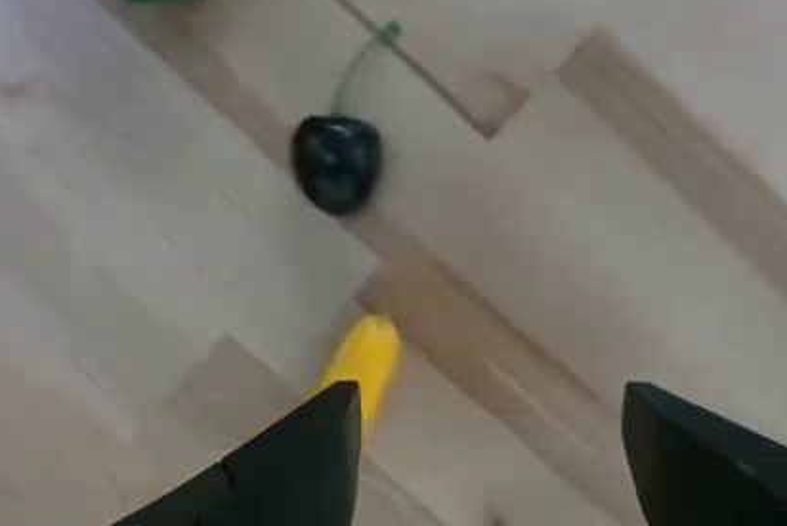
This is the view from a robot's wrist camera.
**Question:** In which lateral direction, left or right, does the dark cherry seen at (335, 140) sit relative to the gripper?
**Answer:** The dark cherry seen at (335, 140)? left.

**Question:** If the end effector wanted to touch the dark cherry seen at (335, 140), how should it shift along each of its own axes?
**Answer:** You'd move 0.038 meters to the left, 0.040 meters up and 0.059 meters forward.

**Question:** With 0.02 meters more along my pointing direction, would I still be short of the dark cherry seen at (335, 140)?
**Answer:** yes

